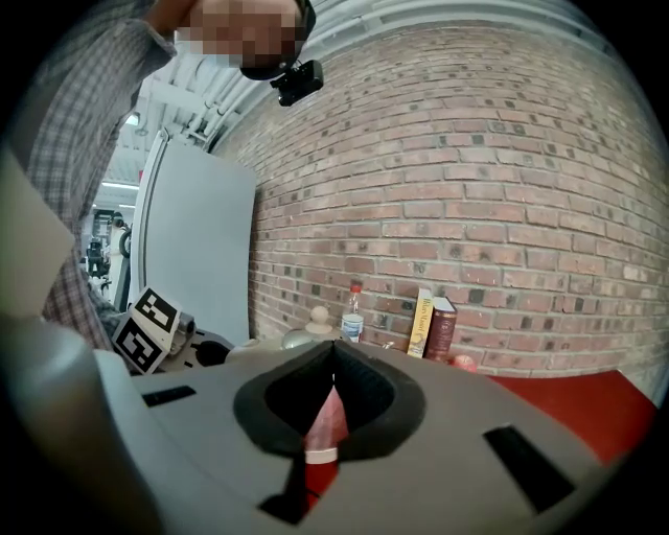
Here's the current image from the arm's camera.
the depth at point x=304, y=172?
65.8 cm

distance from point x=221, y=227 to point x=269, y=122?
87.5 cm

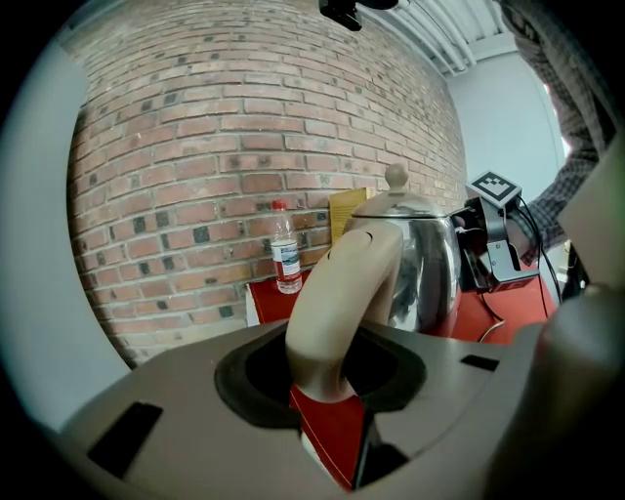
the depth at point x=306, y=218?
43.5 cm

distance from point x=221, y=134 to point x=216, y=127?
2.6 cm

